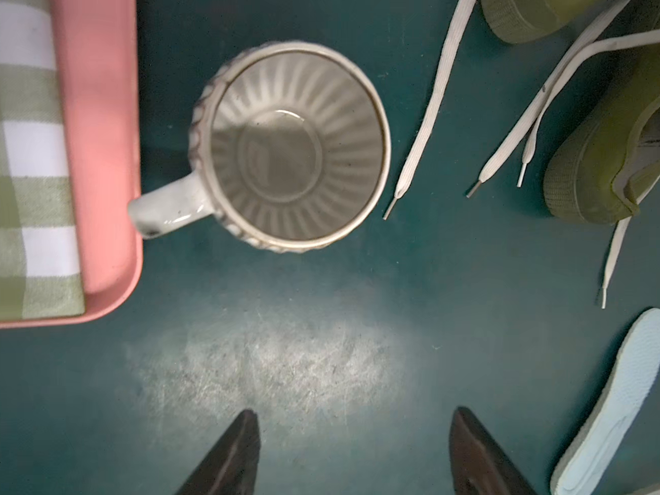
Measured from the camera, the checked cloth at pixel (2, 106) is 15.7 centimetres away.
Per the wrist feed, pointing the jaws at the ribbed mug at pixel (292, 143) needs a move up.
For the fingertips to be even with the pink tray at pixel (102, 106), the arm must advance 12.7 centimetres.
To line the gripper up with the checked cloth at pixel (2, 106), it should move 16.2 centimetres left and 7.0 centimetres up.
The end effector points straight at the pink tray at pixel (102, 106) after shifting 13.1 centimetres left and 6.8 centimetres up.
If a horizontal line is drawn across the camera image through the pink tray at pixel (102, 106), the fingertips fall below it.
